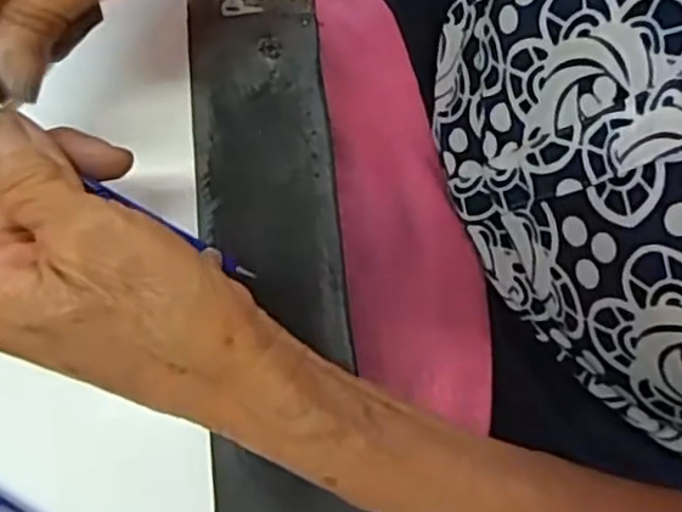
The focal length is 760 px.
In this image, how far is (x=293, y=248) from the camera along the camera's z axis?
0.932 feet

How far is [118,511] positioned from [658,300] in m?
0.19

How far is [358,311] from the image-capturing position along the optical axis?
1.122ft

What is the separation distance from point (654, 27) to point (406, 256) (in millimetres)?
146

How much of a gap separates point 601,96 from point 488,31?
6.6cm

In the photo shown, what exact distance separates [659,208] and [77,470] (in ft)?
0.70

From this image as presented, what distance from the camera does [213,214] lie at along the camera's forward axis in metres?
0.28

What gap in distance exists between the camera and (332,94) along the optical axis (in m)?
0.38

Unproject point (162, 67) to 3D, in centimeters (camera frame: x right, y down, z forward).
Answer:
(-7.0, -7.4, 28.8)

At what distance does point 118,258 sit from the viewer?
18.2cm

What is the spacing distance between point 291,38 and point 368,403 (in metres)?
0.15

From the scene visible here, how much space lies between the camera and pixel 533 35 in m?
0.29

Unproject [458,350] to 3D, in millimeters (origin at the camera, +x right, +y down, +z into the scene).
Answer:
(50, 40, 354)

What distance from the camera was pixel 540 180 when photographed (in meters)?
0.30

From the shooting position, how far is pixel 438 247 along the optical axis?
0.36m

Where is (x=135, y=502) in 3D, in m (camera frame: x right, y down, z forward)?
(-0.073, 0.086, 0.269)

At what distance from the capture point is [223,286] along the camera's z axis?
19.5 cm

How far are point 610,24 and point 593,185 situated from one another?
2.17 inches
